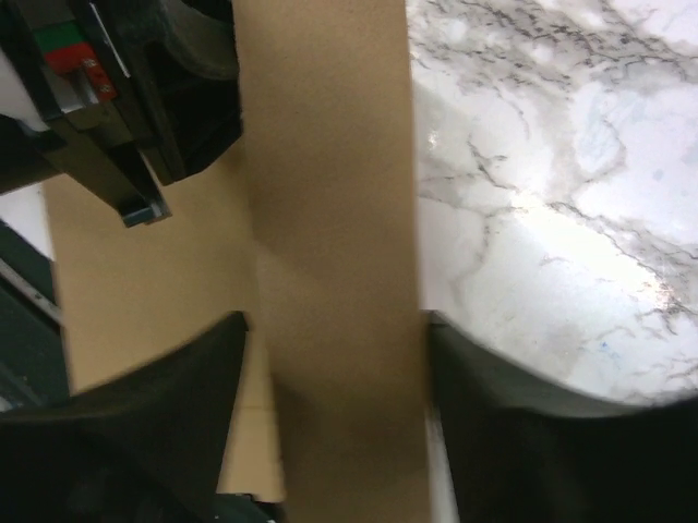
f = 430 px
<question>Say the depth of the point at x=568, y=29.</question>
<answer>19.2 cm</answer>
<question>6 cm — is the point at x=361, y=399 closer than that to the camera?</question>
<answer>no</answer>
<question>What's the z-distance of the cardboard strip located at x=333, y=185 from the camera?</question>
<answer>12.3 cm</answer>
